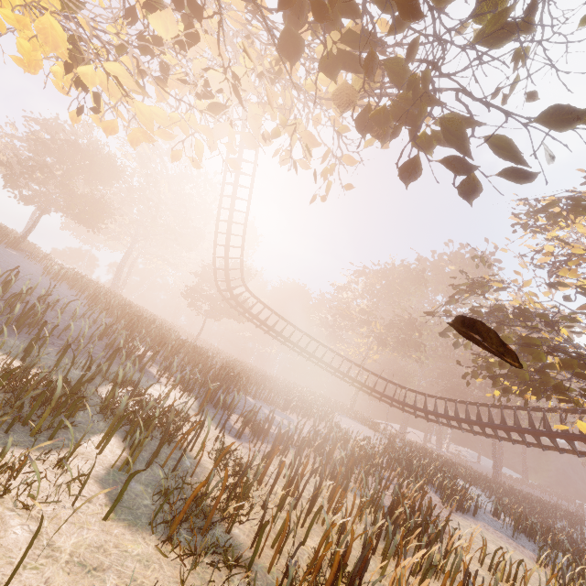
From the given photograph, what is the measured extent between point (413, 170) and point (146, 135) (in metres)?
5.15

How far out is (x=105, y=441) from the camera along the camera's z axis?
552 cm

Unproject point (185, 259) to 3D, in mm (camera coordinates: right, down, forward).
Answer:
(-19174, -5956, 52219)

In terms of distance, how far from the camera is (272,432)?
13.0m

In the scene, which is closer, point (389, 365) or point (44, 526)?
point (44, 526)

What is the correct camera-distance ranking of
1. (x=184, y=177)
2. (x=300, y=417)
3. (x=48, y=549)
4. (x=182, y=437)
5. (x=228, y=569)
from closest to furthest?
(x=48, y=549) < (x=228, y=569) < (x=182, y=437) < (x=300, y=417) < (x=184, y=177)

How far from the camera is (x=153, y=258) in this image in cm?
5325

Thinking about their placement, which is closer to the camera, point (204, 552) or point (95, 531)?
point (95, 531)

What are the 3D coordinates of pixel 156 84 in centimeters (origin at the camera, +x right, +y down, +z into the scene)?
(-239, -363, 511)

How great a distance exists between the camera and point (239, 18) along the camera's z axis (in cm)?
484

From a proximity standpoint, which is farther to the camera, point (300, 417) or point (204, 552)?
point (300, 417)

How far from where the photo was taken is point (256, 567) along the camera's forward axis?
4.85 meters

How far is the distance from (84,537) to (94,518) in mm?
355

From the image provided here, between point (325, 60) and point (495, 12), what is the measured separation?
1.85 meters

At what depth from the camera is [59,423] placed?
519 centimetres

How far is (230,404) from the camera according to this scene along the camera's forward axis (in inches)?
499

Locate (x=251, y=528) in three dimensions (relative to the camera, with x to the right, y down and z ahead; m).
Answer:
(-0.82, 4.63, 5.75)

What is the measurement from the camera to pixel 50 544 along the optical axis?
3.51 meters

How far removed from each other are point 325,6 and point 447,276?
61796 millimetres

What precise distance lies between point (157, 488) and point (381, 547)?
6.09 m

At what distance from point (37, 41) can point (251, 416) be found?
10.5 metres

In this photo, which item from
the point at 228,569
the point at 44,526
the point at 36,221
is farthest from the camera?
the point at 36,221

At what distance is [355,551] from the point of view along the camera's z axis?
6820 mm
